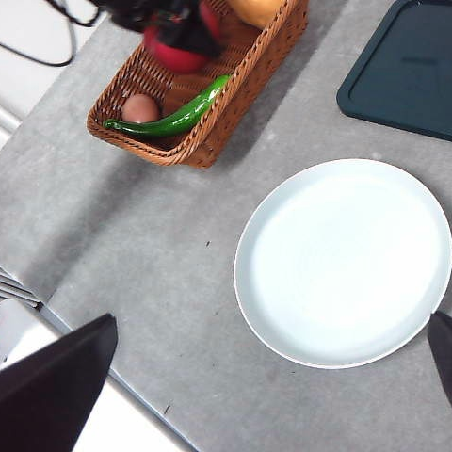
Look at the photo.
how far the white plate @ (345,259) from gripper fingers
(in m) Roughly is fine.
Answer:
I'd put it at 0.25 m.
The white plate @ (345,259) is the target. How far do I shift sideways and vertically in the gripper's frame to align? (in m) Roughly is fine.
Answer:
Go 0.06 m right and 0.09 m down.
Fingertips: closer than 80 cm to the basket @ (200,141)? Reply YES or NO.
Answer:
YES.
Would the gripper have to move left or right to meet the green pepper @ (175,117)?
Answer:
Going by the photo, left.
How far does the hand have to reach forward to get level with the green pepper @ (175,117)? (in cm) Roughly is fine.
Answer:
Around 41 cm to go.
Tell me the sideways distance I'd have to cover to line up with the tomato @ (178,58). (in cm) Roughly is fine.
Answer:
11 cm left or so.
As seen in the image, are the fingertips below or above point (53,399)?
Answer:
In the image, the fingertips are above point (53,399).
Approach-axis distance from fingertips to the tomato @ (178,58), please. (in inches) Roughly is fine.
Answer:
The tomato @ (178,58): 16 in.
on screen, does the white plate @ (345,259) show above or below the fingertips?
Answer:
The white plate @ (345,259) appears above the fingertips in the shot.
